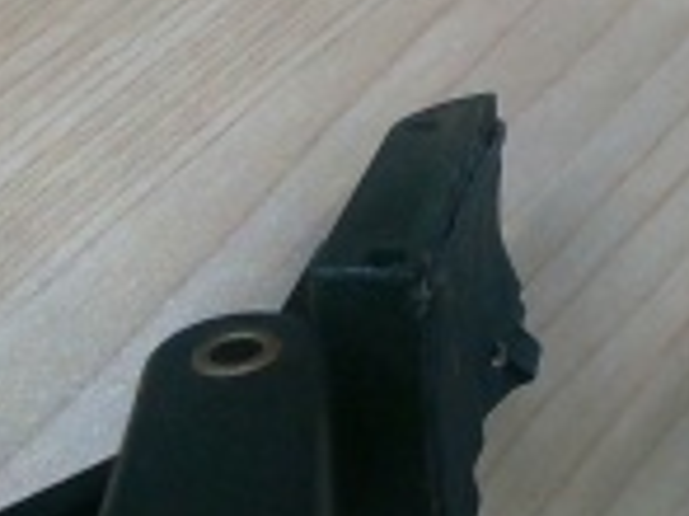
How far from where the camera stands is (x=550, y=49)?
0.389 ft

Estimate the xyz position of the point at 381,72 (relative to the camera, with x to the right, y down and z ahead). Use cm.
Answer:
(0.5, -2.2, 12.2)

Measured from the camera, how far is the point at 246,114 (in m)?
0.124

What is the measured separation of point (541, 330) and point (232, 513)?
2.15 inches

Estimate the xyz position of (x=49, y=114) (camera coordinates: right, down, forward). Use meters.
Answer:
(-0.033, -0.017, 0.130)

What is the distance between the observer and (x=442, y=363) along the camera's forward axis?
73 mm

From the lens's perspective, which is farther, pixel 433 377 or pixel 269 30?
pixel 269 30

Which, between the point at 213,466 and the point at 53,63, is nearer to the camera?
the point at 213,466

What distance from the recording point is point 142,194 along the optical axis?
0.404 ft

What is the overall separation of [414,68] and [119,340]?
0.144 ft

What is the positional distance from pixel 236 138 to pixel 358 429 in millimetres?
57

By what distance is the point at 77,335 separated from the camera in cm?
11.9

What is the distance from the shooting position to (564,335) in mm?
106

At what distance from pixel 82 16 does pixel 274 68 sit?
2.6 centimetres

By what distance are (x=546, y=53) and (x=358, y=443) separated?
0.062 m

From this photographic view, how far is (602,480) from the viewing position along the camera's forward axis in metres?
0.101

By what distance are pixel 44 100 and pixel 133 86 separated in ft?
0.034

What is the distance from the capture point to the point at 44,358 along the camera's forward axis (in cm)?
11.9

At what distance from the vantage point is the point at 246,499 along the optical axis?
0.060 m

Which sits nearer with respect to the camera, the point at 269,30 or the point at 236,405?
the point at 236,405

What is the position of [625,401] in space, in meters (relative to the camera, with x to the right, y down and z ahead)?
(0.029, 0.015, 0.103)
